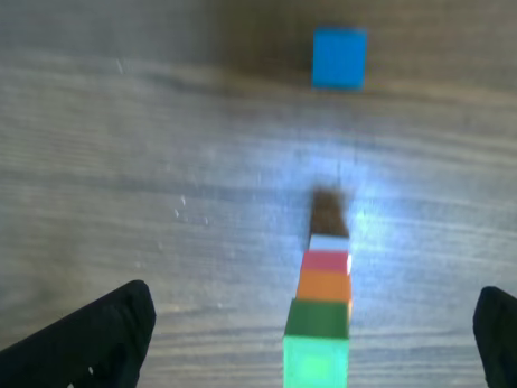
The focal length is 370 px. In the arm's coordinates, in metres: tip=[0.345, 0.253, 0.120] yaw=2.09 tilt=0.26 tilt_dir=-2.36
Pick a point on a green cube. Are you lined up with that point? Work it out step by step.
Green cube: at (315, 354)
Spot straight below the gripper: (329, 186)
Error right in the picture ~ -0.001 m
Error up in the picture ~ -0.044 m
Picture right, in the arm's axes = (cos(yaw), sin(yaw)) = (cos(2.09), sin(2.09)) = (-0.496, 0.868)
Picture up, in the arm's axes = (-sin(yaw), cos(yaw)) = (-0.868, -0.496)
Move = error right * picture right + error up * picture up = -0.001 * (-0.496, 0.868) + (-0.044) * (-0.868, -0.496) = (0.039, 0.021) m
Goal = tip + move = (0.345, 0.253) + (0.039, 0.021) = (0.384, 0.274) m
Length of the move = sqrt(0.039**2 + 0.021**2) = 0.044 m
Lined up (within 0.02 m)? 0.044 >= 0.02, so no
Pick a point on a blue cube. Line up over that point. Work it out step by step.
Blue cube: at (339, 42)
Spot straight below the gripper: (329, 186)
Error right in the picture ~ 0.003 m
Error up in the picture ~ 0.081 m
Picture right, in the arm's axes = (cos(yaw), sin(yaw)) = (cos(2.09), sin(2.09)) = (-0.496, 0.868)
Picture up, in the arm's axes = (-sin(yaw), cos(yaw)) = (-0.868, -0.496)
Move = error right * picture right + error up * picture up = 0.003 * (-0.496, 0.868) + 0.081 * (-0.868, -0.496) = (-0.072, -0.038) m
Goal = tip + move = (0.345, 0.253) + (-0.072, -0.038) = (0.273, 0.215) m
Length of the move = sqrt((-0.072)**2 + (-0.038)**2) = 0.081 m
Lined up to begin with (within 0.02 m)? 0.081 >= 0.02, so no
